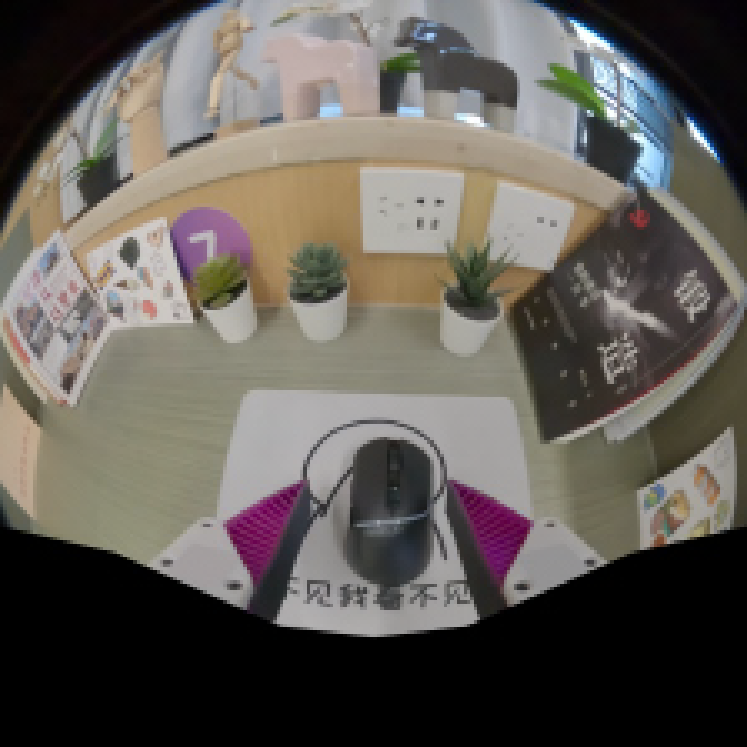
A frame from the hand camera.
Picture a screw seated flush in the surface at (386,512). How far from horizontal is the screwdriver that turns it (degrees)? 81 deg.
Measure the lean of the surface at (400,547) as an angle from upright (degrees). 68 deg.
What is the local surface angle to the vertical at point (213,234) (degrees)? 3 deg.
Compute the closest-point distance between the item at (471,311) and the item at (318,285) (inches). 3.4 in.
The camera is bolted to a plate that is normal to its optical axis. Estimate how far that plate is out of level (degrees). 35 deg.
